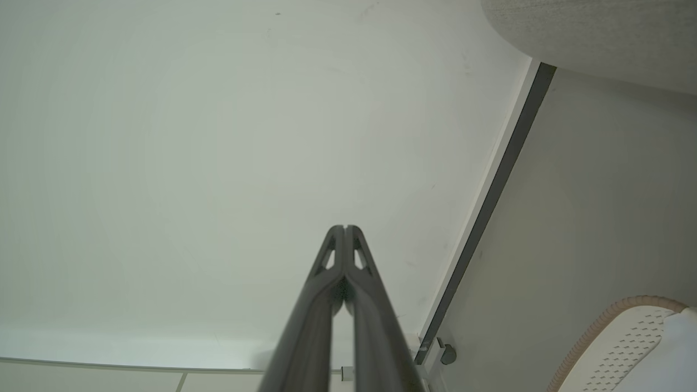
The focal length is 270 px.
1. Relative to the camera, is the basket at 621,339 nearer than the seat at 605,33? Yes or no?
No
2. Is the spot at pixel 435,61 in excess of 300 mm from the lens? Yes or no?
Yes
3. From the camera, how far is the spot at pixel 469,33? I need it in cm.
56 cm
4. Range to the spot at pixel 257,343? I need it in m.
1.00 m
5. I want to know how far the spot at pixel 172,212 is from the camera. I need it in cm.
70 cm
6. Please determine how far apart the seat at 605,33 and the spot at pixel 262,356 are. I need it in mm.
1265 mm
